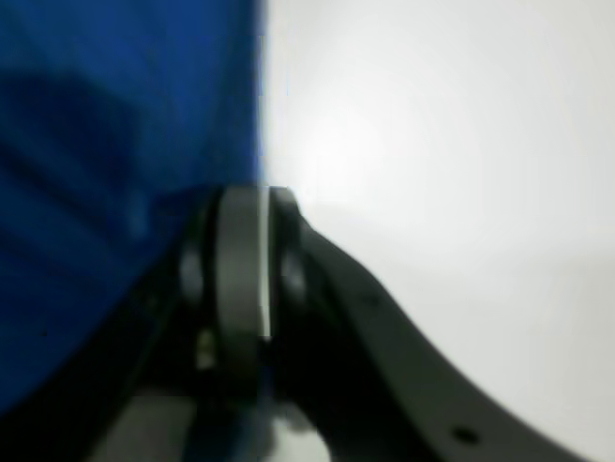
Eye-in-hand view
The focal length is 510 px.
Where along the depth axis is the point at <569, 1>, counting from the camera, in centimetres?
I'd estimate 12.9 cm.
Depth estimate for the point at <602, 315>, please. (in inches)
Looks like 6.0 in.
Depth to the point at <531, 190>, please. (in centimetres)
Maybe 13.8 cm.
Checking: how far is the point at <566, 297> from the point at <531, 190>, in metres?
Estimated: 0.035 m.
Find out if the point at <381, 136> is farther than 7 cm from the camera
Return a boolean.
true
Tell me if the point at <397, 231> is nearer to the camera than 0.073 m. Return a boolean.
false
